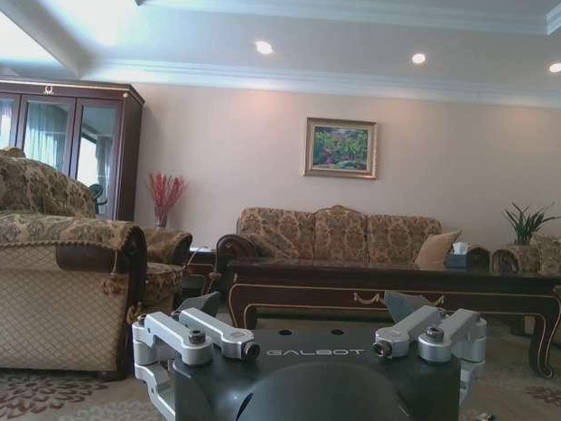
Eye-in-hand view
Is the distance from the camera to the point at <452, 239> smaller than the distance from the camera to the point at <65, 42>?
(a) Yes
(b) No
(a) Yes
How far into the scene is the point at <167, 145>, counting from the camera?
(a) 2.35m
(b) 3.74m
(b) 3.74m
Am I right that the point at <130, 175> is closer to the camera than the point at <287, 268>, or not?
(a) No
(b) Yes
(a) No
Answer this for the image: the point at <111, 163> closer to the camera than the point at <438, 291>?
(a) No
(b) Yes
(a) No
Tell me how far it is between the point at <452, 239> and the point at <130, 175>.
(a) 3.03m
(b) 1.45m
(a) 3.03m
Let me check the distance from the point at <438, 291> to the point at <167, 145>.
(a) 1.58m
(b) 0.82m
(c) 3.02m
(c) 3.02m
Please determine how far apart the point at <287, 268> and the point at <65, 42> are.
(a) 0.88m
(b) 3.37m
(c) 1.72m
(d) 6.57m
(b) 3.37m
